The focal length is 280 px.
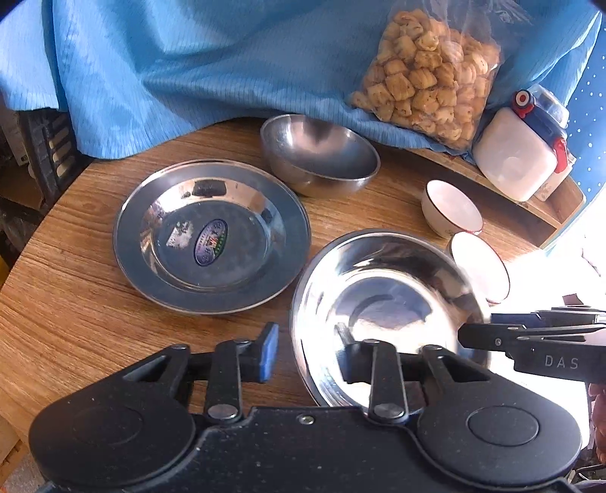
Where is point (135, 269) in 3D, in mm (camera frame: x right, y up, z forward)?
(-116, -5, 168)

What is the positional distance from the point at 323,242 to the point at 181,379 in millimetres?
200

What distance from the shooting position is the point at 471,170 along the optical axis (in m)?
0.316

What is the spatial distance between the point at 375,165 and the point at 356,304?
167 millimetres

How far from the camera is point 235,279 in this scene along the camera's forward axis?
210 mm

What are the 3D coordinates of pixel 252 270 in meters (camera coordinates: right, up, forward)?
(-0.041, -0.007, 0.218)

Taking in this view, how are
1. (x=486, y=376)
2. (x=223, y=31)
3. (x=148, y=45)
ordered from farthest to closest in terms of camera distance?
(x=223, y=31) → (x=148, y=45) → (x=486, y=376)

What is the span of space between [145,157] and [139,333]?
0.673 feet

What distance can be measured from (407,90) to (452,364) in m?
0.293

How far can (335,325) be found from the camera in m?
0.163

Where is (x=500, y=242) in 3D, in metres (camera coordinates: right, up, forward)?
(0.297, 0.028, 0.357)

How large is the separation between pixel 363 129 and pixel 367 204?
0.289ft

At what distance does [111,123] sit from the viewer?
21.8 centimetres

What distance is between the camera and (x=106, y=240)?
19.7cm

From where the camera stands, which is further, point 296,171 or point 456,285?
point 296,171

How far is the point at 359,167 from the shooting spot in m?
0.288

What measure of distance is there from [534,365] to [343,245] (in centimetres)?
13.9

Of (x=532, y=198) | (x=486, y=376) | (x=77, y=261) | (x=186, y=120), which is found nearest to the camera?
(x=486, y=376)

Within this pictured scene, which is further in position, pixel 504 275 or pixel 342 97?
pixel 342 97

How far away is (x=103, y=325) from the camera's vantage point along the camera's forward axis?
0.158m

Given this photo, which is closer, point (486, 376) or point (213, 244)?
point (486, 376)

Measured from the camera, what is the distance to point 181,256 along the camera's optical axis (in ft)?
0.684

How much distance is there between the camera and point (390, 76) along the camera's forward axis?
10.13 inches
